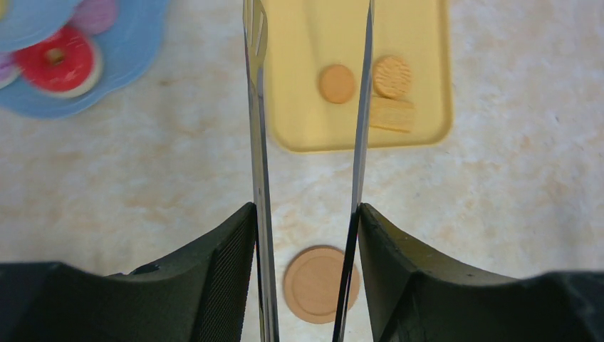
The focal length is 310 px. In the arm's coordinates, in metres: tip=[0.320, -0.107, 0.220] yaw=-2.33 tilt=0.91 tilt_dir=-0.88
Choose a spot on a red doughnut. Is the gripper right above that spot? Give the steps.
Red doughnut: at (59, 63)
Going straight down, the gripper lands at: (279, 192)
Error right in the picture ≈ -0.206 m
Error up in the picture ≈ 0.120 m
Picture right, in the arm's axes = (cos(yaw), sin(yaw)) = (cos(-2.33), sin(-2.33)) = (-0.688, -0.725)
Picture up, in the arm's axes = (-sin(yaw), cos(yaw)) = (0.725, -0.688)
Move = error right · picture right + error up · picture up = -0.206 · (-0.688, -0.725) + 0.120 · (0.725, -0.688) = (0.229, 0.067) m
Target = tip + move = (0.320, -0.107) + (0.229, 0.067) = (0.549, -0.040) m
Distance to move = √(0.229² + 0.067²) = 0.239 m
Lined up (within 0.02 m)? 0.239 ≥ 0.02, so no
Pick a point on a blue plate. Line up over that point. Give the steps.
Blue plate: at (129, 43)
Going straight down, the gripper lands at: (279, 192)
Error right in the picture ≈ -0.158 m
Error up in the picture ≈ 0.155 m
Picture right, in the arm's axes = (cos(yaw), sin(yaw)) = (cos(-2.33), sin(-2.33)) = (-0.688, -0.725)
Picture up, in the arm's axes = (-sin(yaw), cos(yaw)) = (0.725, -0.688)
Move = error right · picture right + error up · picture up = -0.158 · (-0.688, -0.725) + 0.155 · (0.725, -0.688) = (0.221, 0.008) m
Target = tip + move = (0.320, -0.107) + (0.221, 0.008) = (0.541, -0.099) m
Distance to move = √(0.221² + 0.008²) = 0.221 m
Lined up already (within 0.02 m)? 0.221 ≥ 0.02, so no
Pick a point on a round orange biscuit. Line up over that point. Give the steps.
Round orange biscuit: at (391, 68)
Going straight down, the gripper lands at: (279, 192)
Error right in the picture ≈ 0.125 m
Error up in the picture ≈ 0.144 m
Picture right, in the arm's axes = (cos(yaw), sin(yaw)) = (cos(-2.33), sin(-2.33)) = (-0.688, -0.725)
Picture up, in the arm's axes = (-sin(yaw), cos(yaw)) = (0.725, -0.688)
Move = error right · picture right + error up · picture up = 0.125 · (-0.688, -0.725) + 0.144 · (0.725, -0.688) = (0.018, -0.190) m
Target = tip + move = (0.320, -0.107) + (0.018, -0.190) = (0.338, -0.297) m
Distance to move = √(0.018² + (-0.190)²) = 0.191 m
Lined up already (within 0.02 m)? 0.191 ≥ 0.02, so no
